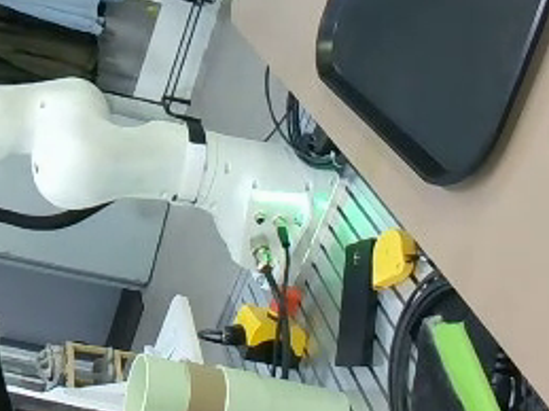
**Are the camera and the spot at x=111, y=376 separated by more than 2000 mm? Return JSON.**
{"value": true}

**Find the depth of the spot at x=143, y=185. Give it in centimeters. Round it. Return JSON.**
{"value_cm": 100}

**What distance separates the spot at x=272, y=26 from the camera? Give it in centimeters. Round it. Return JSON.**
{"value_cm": 96}

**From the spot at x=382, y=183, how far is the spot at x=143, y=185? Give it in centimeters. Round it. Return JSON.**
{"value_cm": 45}

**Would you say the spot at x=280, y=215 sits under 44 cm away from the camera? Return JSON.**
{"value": false}

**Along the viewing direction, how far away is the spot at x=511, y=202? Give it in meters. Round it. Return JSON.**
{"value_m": 0.47}

